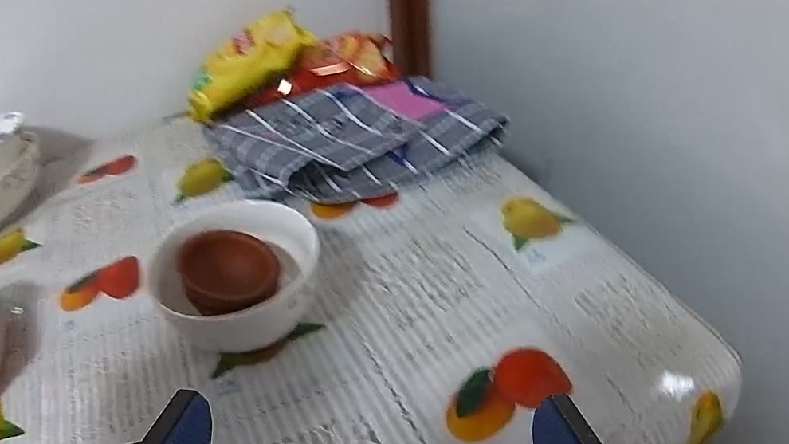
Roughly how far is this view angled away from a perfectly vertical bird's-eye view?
Around 52°
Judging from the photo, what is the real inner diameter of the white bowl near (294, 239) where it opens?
Around 11.4cm
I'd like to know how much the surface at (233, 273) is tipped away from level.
Around 20°
